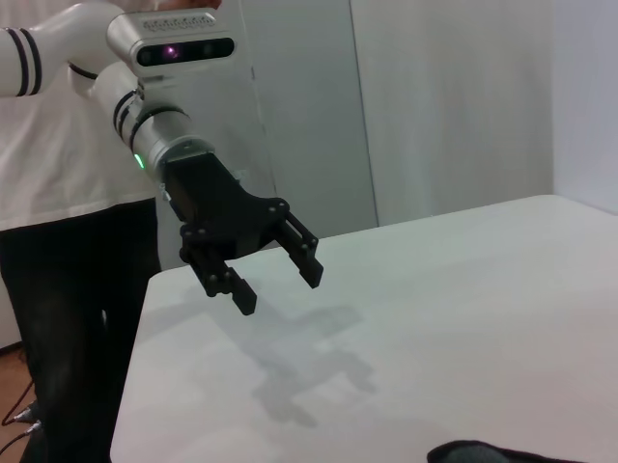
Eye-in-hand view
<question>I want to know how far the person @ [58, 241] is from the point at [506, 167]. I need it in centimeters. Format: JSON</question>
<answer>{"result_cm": 92.8}</answer>
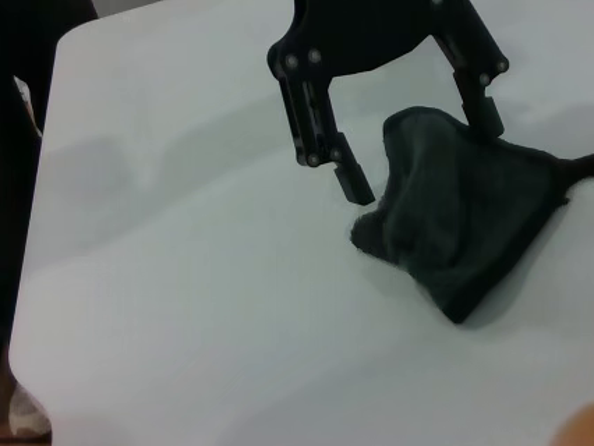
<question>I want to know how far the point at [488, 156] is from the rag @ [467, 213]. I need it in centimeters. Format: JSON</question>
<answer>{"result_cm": 4.1}</answer>
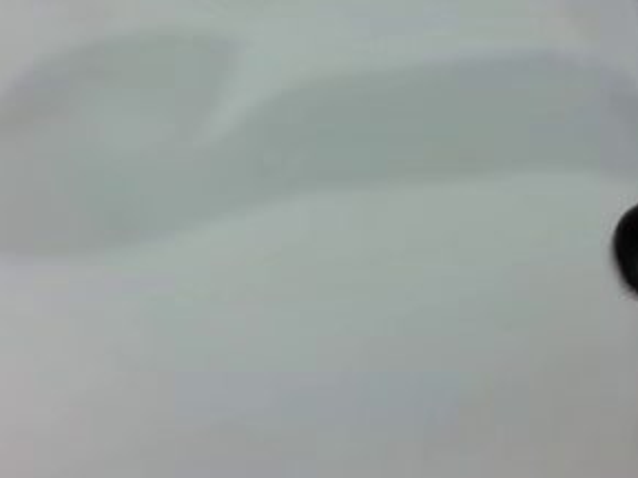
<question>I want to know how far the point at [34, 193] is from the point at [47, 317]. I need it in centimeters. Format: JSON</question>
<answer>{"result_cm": 6.1}</answer>
